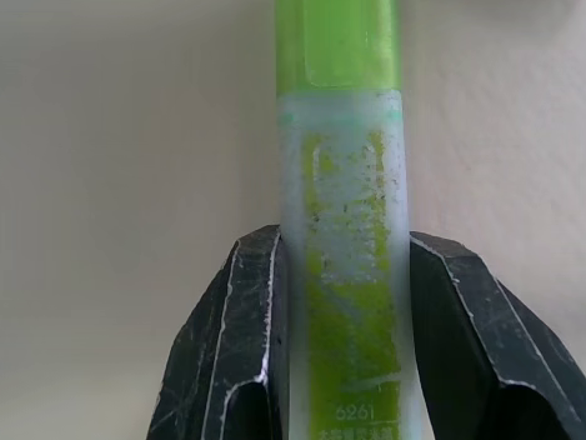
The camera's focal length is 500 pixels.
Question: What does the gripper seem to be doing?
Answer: It seems to be picking up or holding a marker.

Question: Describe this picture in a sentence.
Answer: A dark two-fingered gripper is around a worn, pen-like object with a bright green end, in front of a plain pale surface.

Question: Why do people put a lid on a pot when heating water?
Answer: A lid keeps the heat in, so the water boils sooner.

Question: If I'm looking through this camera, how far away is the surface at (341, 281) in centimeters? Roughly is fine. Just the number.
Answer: 9

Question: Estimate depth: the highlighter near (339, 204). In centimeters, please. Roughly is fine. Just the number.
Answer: 9

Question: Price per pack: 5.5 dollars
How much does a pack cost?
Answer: A pack costs 5.5 dollars.

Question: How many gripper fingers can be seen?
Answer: Two fingers

